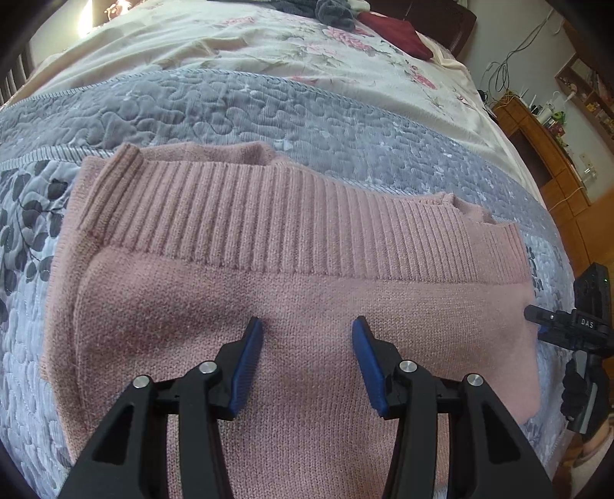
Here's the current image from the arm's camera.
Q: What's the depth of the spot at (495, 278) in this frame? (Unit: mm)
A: 189 millimeters.
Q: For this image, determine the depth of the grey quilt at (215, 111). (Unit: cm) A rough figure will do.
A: 19 centimeters.
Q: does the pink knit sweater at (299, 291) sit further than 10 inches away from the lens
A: No.
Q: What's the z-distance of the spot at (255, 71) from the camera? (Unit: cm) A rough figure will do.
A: 23 centimeters.
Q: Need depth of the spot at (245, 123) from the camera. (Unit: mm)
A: 200 millimeters.
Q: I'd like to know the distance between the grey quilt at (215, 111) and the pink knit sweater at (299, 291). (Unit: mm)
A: 195 millimeters.
